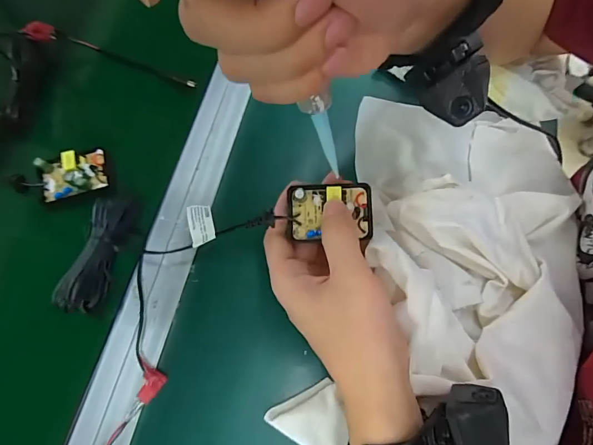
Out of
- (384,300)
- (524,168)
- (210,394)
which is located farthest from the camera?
(210,394)

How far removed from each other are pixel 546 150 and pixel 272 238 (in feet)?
0.877

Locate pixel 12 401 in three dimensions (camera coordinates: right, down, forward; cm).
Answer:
(-37.3, 23.5, 48.6)

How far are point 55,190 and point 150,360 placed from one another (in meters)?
0.162

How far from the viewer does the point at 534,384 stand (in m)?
0.264

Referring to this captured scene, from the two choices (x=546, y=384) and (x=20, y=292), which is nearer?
(x=546, y=384)

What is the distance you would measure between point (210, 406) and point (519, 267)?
1.929ft

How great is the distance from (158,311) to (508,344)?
265 mm

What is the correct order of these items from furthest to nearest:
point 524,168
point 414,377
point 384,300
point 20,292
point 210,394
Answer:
point 210,394
point 20,292
point 524,168
point 414,377
point 384,300

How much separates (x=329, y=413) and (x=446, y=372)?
0.280ft

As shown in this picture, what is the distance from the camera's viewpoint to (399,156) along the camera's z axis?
0.337 metres

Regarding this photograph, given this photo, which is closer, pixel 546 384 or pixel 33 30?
pixel 546 384

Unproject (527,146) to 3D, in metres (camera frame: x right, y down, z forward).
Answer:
(0.212, -0.070, 0.339)

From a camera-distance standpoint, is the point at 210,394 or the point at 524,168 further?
the point at 210,394

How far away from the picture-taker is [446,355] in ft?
0.843

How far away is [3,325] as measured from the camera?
1.719 ft

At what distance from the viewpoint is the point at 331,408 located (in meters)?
0.259

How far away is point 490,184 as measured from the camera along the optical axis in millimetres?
330

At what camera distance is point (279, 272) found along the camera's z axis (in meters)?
0.239

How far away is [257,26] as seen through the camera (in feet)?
0.415

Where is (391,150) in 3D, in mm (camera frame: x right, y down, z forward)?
(87, -66, 340)

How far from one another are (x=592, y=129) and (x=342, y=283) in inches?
29.69

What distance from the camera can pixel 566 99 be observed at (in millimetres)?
312
